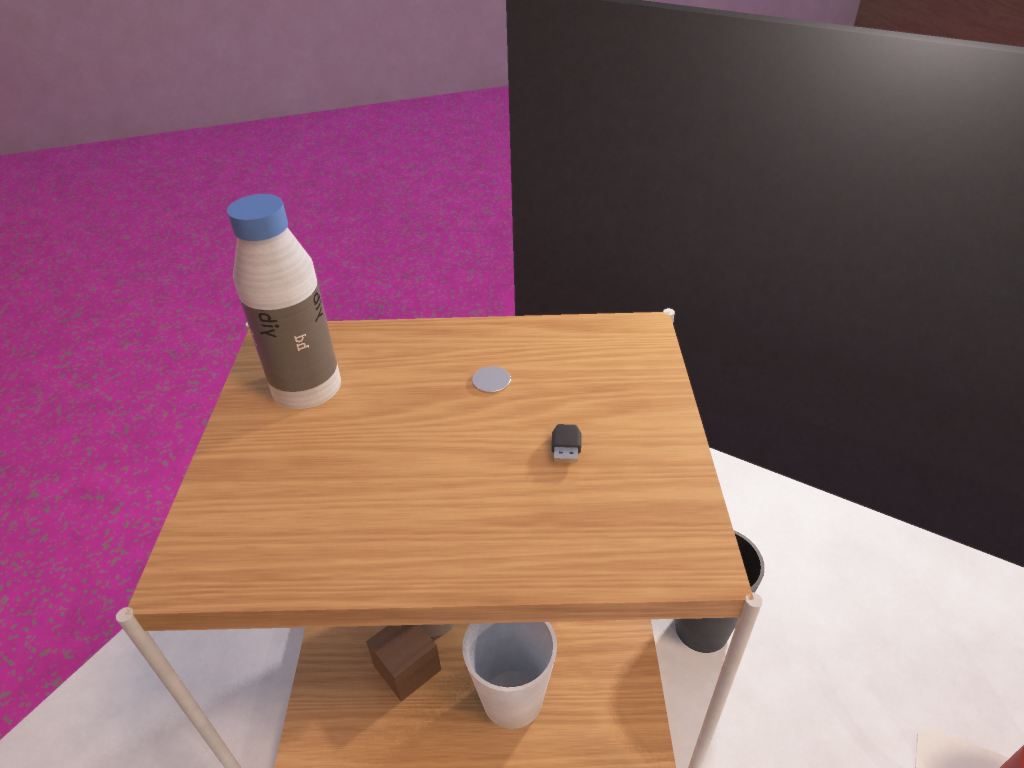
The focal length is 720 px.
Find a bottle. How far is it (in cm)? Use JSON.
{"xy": [282, 304], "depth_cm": 41.7}
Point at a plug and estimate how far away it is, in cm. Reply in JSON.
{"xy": [566, 443], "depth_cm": 42.9}
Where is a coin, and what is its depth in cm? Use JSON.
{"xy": [491, 379], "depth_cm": 48.4}
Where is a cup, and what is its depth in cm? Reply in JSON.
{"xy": [510, 667], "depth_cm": 61.3}
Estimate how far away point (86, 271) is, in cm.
241.3
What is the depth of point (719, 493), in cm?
40.8
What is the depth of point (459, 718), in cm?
59.1
